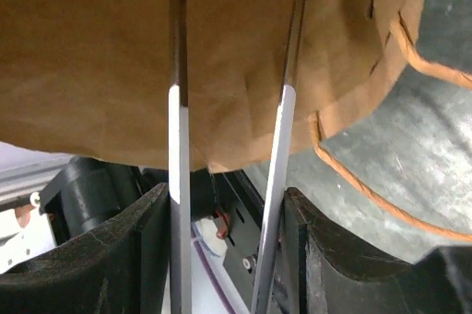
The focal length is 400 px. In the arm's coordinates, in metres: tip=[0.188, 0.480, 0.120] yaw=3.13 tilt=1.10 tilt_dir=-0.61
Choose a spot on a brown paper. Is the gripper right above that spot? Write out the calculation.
Brown paper: pixel (13, 46)
Spot straight below the gripper: (413, 143)
Gap right in the picture ≈ -0.092 m
Gap up in the picture ≈ 0.049 m
Picture right, in the arm's axes = (cos(yaw), sin(yaw)) = (cos(3.13), sin(3.13)) = (-1.000, 0.012)
Picture up, in the arm's axes = (-sin(yaw), cos(yaw)) = (-0.012, -1.000)
Move = gap right × picture right + gap up × picture up = -0.092 × (-1.000, 0.012) + 0.049 × (-0.012, -1.000) = (0.091, -0.050) m
Target = tip + move = (0.188, 0.480) + (0.091, -0.050) = (0.279, 0.430) m
Distance to move = √(0.091² + (-0.050)²) = 0.104 m
Lined up (within 0.02 m)? 0.104 ≥ 0.02, so no
